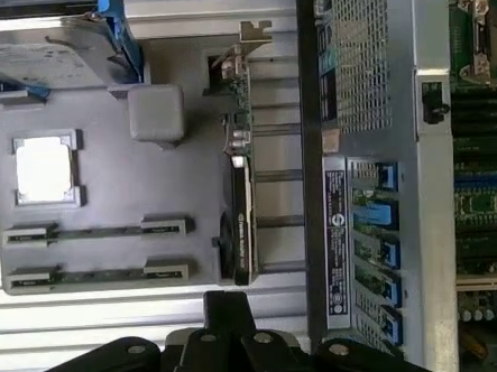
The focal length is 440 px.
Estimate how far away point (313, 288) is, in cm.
36.1
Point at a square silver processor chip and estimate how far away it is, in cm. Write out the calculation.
Location: (47, 178)
Endpoints: (44, 137), (50, 203)
Size in the image = √((50 - 44)² + (203 - 137)²) = 66 px
Physical size ≈ 5.4 cm
Depth = focal length · physical size / size in the image = 440 · 5.4 / 66 = 36.0 cm
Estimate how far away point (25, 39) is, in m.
0.24
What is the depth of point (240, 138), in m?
0.30
